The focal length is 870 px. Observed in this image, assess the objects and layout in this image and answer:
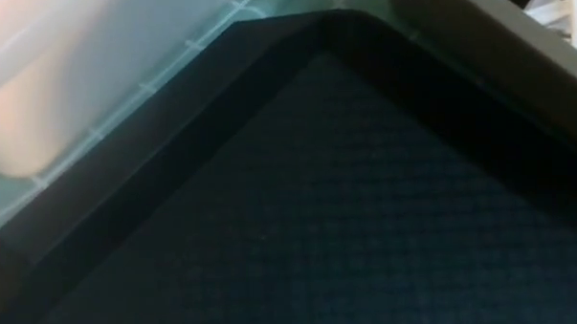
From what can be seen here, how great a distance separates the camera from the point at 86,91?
445 millimetres

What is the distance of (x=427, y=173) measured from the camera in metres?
0.48

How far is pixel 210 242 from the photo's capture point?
0.45 m

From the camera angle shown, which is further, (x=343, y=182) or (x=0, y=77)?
(x=343, y=182)

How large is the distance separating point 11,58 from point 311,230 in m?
0.18

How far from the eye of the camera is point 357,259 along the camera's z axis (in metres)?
0.45

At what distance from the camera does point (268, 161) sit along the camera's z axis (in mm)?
474

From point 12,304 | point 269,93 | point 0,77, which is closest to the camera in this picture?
point 0,77

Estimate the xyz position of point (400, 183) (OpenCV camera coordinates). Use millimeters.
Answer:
(61, 12, 472)

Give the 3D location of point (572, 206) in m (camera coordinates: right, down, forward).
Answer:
(0.157, 0.025, 0.472)

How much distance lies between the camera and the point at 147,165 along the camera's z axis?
17.44 inches

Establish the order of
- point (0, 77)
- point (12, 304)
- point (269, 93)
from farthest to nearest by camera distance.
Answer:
point (269, 93), point (12, 304), point (0, 77)

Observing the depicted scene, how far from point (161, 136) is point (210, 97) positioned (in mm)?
34

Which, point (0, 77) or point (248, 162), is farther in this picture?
point (248, 162)

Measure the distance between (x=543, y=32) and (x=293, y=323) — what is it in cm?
18.7

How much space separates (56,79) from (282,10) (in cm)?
16.4

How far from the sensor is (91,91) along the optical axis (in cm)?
44.9

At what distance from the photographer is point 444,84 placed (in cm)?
50.0

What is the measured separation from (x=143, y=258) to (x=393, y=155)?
14.7 cm

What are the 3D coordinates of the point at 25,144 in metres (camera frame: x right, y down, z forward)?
(-0.128, -0.008, 0.435)

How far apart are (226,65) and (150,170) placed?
0.242ft

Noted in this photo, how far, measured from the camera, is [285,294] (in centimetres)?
43.7
